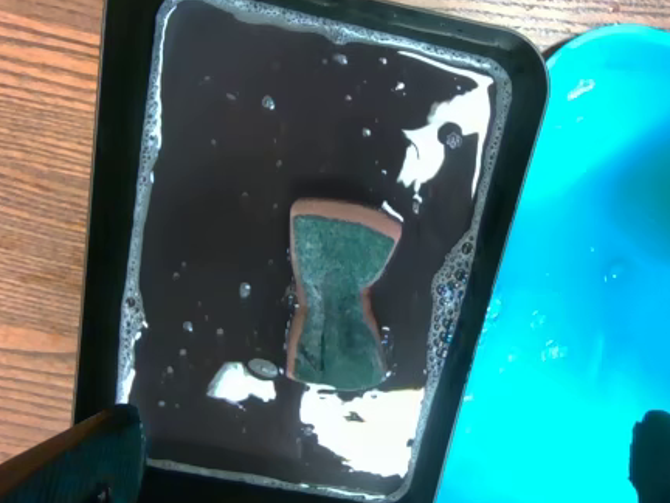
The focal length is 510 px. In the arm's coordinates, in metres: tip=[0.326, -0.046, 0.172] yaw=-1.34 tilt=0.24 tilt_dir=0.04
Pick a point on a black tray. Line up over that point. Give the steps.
Black tray: pixel (182, 499)
Where the gripper would land: (373, 255)
Gap right in the image ~ -0.106 m
Gap up in the image ~ -0.140 m
Image right, in the arm's axes = (cos(yaw), sin(yaw)) = (cos(-1.34), sin(-1.34)) = (0.229, -0.973)
Image up, in the arm's axes = (-sin(yaw), cos(yaw)) = (0.973, 0.229)
Move = gap right * image right + gap up * image up = -0.106 * (0.229, -0.973) + (-0.140) * (0.973, 0.229) = (-0.160, 0.071) m
Target = tip + move = (0.326, -0.046) + (-0.160, 0.071) = (0.166, 0.025) m
Length of the move = sqrt((-0.160)**2 + 0.071**2) = 0.175 m
Already lined up (within 0.02 m)? 0.175 >= 0.02, so no
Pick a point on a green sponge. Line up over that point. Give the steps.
Green sponge: pixel (345, 235)
Where the gripper would land: (373, 255)
Gap right in the image ~ -0.013 m
Gap up in the image ~ 0.009 m
Image right, in the arm's axes = (cos(yaw), sin(yaw)) = (cos(-1.34), sin(-1.34)) = (0.229, -0.973)
Image up, in the arm's axes = (-sin(yaw), cos(yaw)) = (0.973, 0.229)
Move = gap right * image right + gap up * image up = -0.013 * (0.229, -0.973) + 0.009 * (0.973, 0.229) = (0.006, 0.015) m
Target = tip + move = (0.326, -0.046) + (0.006, 0.015) = (0.332, -0.031) m
Length of the move = sqrt(0.006**2 + 0.015**2) = 0.016 m
Already lined up (within 0.02 m)? 0.016 < 0.02, so yes
